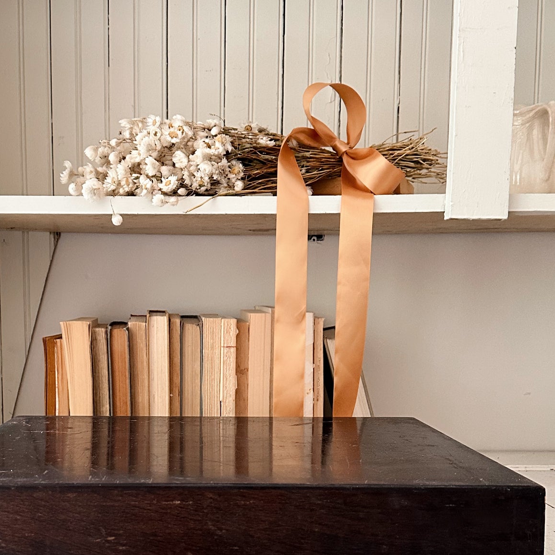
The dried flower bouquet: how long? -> I'd guess 39.0 centimeters.
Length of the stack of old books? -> I'd guess 35.2 centimeters.
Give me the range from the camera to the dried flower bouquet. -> Close to 108.5 centimeters.
